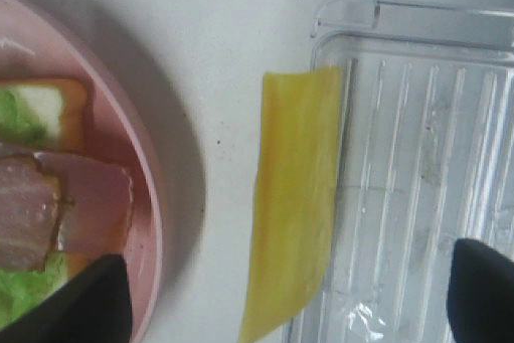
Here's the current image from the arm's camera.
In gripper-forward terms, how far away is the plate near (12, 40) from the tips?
12.6 centimetres.

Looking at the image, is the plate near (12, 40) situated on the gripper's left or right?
Left.

